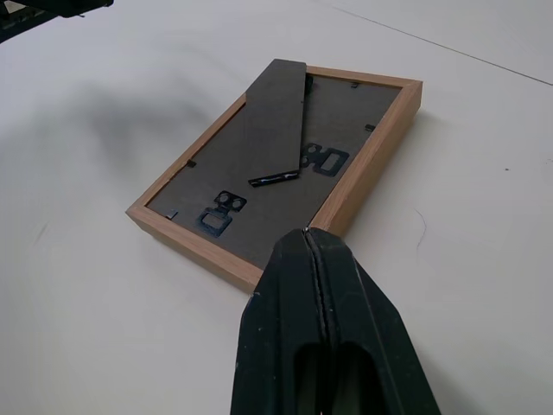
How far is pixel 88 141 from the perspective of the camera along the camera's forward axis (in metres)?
0.306

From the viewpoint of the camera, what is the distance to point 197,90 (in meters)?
0.313

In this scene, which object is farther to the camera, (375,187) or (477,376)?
(375,187)

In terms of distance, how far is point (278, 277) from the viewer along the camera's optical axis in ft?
0.226

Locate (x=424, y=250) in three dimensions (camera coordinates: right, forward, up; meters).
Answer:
(0.076, 0.168, -0.021)

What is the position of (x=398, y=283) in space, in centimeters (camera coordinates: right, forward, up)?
(6.0, 16.1, -3.6)

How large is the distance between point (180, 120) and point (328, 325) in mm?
265

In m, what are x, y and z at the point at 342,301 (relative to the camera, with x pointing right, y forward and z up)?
(0.013, 0.063, -0.017)

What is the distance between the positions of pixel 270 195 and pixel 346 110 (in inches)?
2.98

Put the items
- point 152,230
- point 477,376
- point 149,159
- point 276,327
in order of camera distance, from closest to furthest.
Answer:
point 276,327 < point 477,376 < point 152,230 < point 149,159

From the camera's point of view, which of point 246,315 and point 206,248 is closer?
point 246,315

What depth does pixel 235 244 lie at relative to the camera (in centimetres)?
16.7

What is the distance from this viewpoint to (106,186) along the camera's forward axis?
0.263 meters

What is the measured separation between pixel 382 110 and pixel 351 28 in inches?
6.35

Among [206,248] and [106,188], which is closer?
[206,248]

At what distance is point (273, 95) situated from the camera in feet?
0.756

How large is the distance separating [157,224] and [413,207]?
140 millimetres

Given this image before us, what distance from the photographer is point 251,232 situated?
16.9 cm

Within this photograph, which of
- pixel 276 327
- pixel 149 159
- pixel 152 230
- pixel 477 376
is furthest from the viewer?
pixel 149 159

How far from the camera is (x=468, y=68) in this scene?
24.4 cm

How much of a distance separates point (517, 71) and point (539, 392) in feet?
0.672

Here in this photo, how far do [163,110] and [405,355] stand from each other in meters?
0.299

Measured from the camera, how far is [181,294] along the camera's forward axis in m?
0.187
